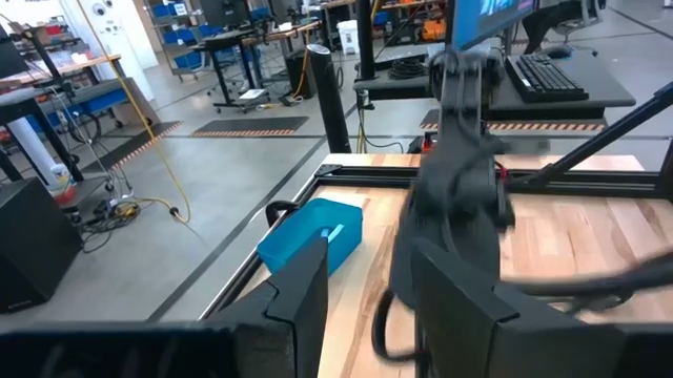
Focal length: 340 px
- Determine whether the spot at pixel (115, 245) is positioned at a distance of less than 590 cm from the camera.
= Yes.
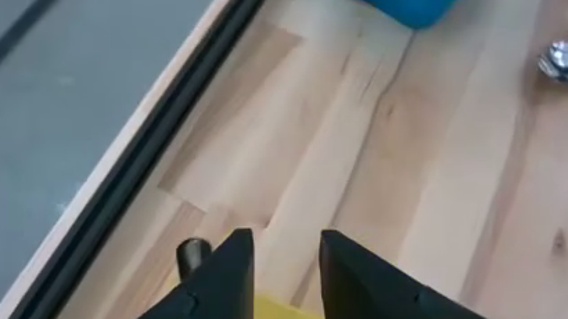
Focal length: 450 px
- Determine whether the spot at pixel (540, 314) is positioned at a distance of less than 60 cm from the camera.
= Yes.
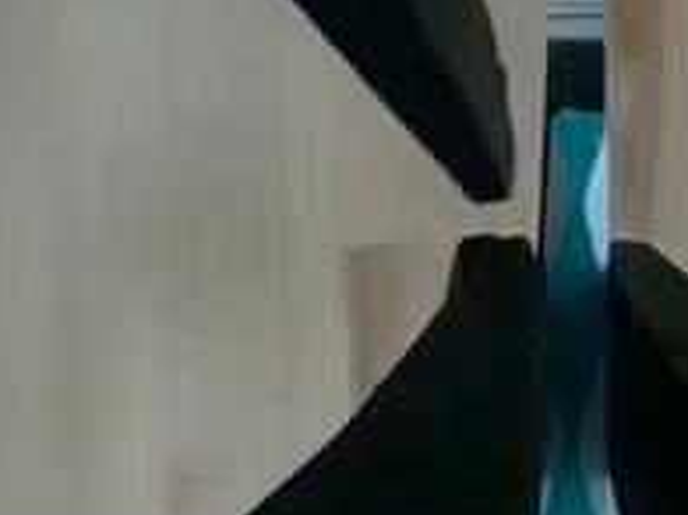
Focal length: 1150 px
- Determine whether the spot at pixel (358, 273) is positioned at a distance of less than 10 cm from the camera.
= No.
